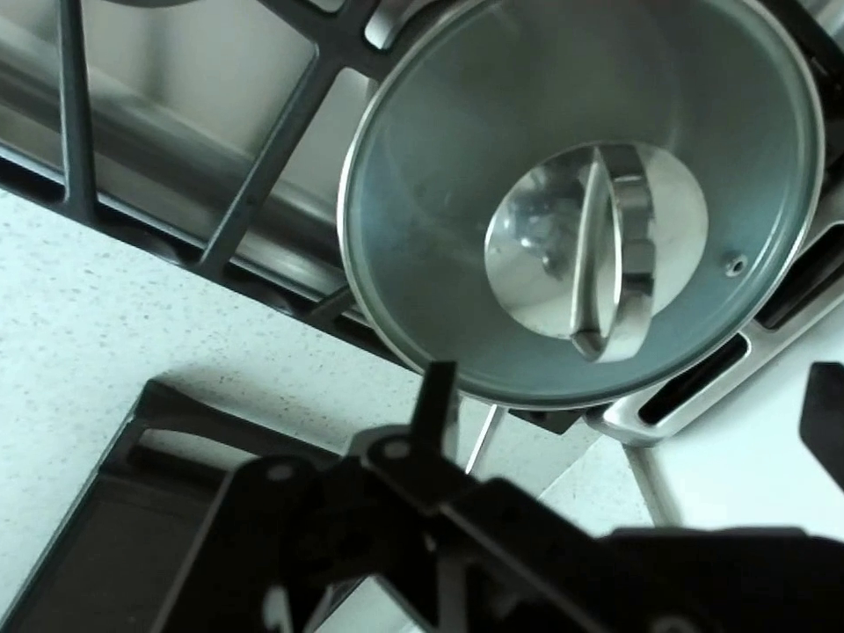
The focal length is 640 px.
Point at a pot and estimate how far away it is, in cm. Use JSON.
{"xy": [534, 80], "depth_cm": 20.0}
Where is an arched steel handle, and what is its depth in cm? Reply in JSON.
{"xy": [617, 187], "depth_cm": 20.1}
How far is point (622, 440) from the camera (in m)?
0.469
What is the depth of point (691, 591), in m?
0.084
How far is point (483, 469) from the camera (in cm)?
51.0
